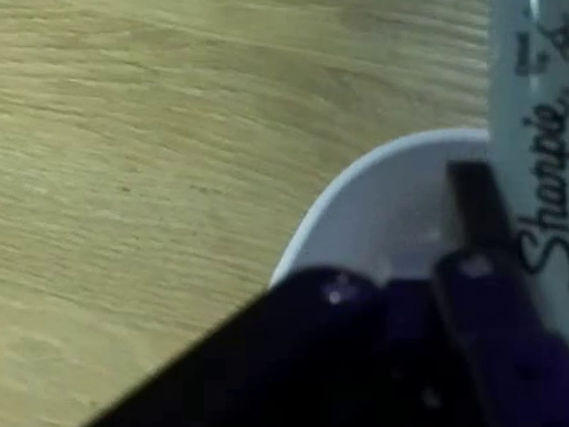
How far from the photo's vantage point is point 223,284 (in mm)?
330

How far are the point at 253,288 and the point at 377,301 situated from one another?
0.676ft

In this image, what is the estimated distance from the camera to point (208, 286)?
0.33 meters

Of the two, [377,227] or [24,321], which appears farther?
[24,321]

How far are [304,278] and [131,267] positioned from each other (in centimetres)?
22.8

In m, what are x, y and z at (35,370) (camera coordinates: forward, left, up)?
(0.356, 0.088, -0.055)

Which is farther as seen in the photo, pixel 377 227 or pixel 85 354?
pixel 85 354

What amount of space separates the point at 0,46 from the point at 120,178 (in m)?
0.07

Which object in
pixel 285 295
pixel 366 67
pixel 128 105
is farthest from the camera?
pixel 128 105

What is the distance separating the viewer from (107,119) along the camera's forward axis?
0.35m

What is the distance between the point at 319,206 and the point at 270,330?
14.0 centimetres

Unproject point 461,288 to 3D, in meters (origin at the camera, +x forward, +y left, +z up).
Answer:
(0.122, -0.023, -0.010)

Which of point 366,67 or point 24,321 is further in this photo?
point 24,321

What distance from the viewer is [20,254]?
36.1 cm

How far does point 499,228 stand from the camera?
140 millimetres

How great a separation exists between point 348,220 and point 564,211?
0.10 m

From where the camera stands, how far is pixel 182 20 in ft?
1.12

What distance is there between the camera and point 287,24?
32.7 cm

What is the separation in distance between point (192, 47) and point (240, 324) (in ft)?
0.78

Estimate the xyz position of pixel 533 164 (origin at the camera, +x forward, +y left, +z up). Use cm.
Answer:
(16.2, -4.3, 0.8)

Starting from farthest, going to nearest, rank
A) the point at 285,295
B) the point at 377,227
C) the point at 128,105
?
the point at 128,105
the point at 377,227
the point at 285,295

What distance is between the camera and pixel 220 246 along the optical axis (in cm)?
33.2

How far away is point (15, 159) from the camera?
364mm
